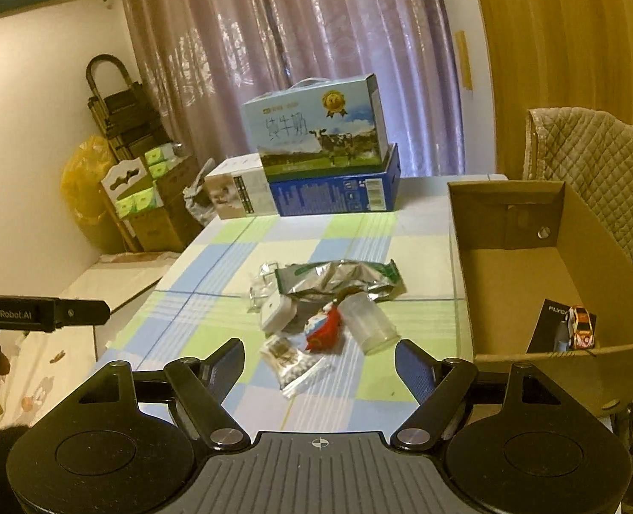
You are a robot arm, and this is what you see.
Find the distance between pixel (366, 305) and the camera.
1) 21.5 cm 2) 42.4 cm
2
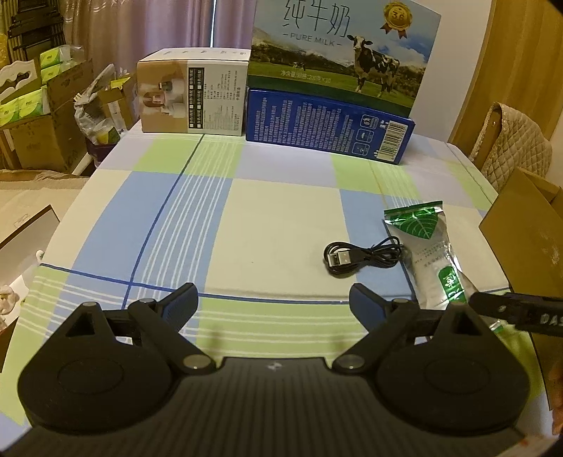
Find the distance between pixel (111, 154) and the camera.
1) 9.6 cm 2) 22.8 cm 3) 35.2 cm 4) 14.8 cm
3
